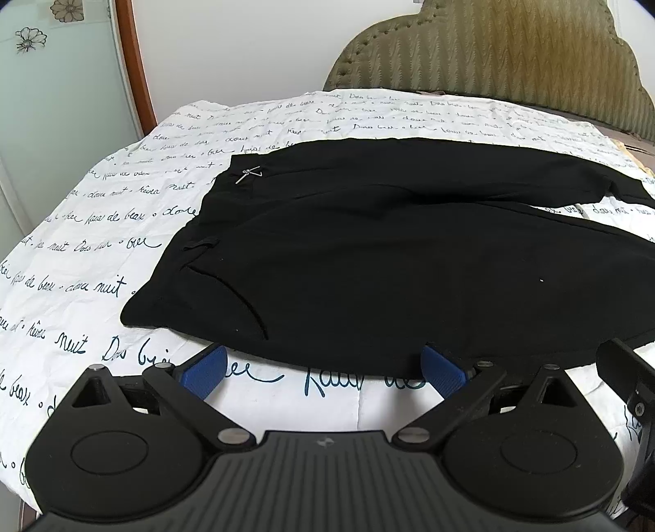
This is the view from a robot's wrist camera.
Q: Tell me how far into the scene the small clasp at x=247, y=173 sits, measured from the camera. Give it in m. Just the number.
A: 0.369
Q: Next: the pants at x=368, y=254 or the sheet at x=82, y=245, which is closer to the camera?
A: pants
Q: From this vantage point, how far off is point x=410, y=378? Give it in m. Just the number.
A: 0.162
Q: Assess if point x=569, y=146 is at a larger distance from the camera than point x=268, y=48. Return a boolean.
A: false
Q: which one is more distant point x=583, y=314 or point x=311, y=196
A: point x=311, y=196
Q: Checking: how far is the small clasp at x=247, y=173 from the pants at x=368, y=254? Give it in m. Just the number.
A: 0.218
